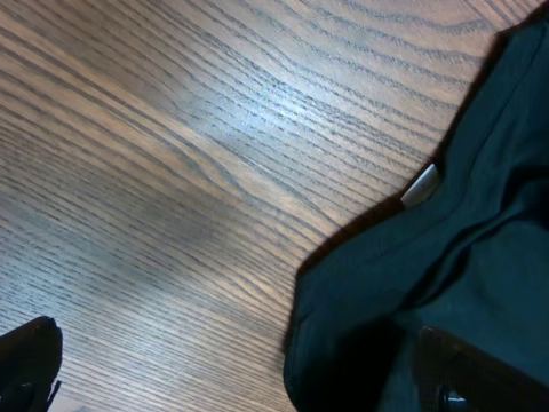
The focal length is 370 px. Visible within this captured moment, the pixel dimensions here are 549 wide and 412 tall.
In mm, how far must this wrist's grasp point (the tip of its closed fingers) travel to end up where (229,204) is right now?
98

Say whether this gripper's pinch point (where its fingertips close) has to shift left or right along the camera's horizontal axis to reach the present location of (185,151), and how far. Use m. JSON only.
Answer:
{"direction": "left", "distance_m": 0.032}

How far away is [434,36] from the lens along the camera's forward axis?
0.625 ft

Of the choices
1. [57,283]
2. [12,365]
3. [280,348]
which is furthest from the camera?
[280,348]

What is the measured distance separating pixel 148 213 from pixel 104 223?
2.1 centimetres

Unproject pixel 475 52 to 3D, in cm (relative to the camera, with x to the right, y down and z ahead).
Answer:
(10.2, -7.9, 19.9)

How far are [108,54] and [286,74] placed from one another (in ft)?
0.262

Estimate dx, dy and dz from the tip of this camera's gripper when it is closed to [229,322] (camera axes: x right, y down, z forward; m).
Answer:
(-0.015, 0.031, 0.110)

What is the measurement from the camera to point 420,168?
210 mm

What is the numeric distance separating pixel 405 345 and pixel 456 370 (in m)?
0.170

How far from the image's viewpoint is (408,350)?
0.238 m

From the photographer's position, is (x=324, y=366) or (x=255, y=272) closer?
(x=255, y=272)

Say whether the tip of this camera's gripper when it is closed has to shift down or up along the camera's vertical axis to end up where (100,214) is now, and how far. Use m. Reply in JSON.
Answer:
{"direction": "up", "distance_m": 0.030}

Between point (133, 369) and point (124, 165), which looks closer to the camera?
point (124, 165)

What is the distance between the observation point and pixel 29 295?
0.170 m

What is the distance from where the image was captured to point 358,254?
0.212 meters

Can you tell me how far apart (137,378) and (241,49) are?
0.591 feet

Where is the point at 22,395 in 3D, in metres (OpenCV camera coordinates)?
(-0.056, 0.042, 0.076)

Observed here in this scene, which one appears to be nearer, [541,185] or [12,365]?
[12,365]

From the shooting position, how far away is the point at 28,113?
0.149 meters

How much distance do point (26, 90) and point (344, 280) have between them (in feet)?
0.601

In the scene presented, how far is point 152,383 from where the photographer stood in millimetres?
203

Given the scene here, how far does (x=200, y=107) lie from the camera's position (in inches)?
6.65

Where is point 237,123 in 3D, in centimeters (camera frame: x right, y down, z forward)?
(-1.8, -3.9, 17.5)

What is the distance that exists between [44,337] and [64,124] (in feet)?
0.345

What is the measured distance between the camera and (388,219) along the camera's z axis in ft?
0.697

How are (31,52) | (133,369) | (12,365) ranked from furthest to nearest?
(133,369), (31,52), (12,365)
